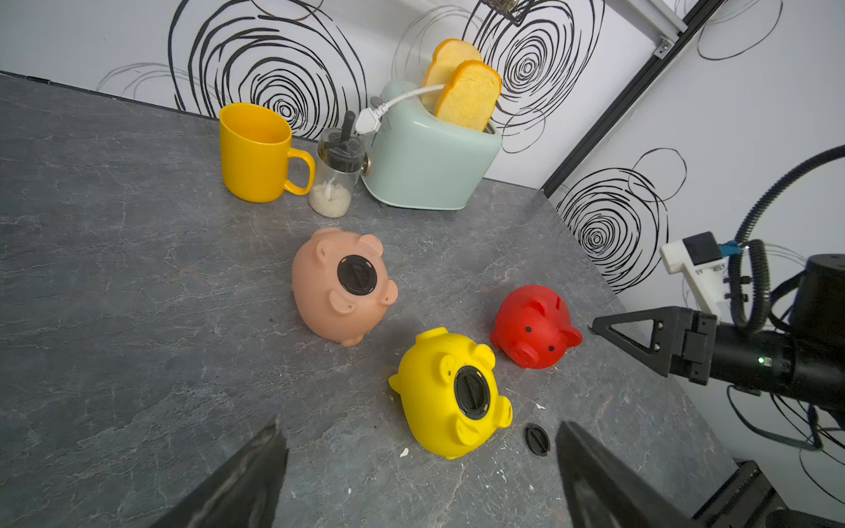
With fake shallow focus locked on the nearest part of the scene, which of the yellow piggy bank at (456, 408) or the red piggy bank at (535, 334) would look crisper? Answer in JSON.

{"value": "the yellow piggy bank"}

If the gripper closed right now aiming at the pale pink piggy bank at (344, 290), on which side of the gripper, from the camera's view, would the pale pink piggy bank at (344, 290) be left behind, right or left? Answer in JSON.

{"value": "left"}

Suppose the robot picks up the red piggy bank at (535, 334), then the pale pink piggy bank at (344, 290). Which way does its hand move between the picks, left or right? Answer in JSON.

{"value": "left"}

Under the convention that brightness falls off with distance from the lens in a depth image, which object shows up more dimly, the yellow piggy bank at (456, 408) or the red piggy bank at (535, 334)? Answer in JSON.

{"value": "the red piggy bank"}

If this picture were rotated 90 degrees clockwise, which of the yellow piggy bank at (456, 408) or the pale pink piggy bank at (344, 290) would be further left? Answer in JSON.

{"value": "the yellow piggy bank"}

